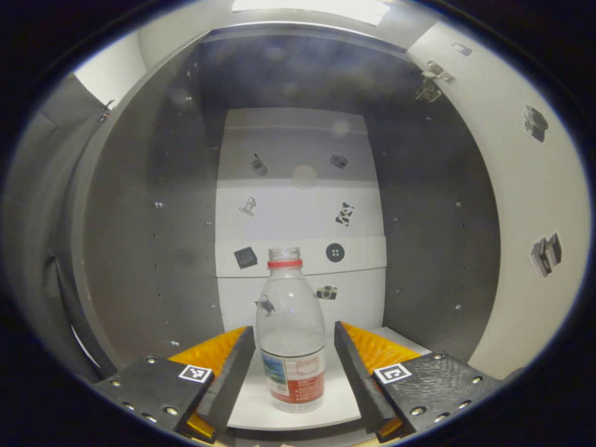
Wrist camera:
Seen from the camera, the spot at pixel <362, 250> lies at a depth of forty-one centimetres.
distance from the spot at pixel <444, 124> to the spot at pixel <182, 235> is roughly forty-one centimetres
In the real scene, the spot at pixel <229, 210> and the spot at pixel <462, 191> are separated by forty-one centimetres, point to point.
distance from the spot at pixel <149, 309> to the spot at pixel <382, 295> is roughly forty-four centimetres
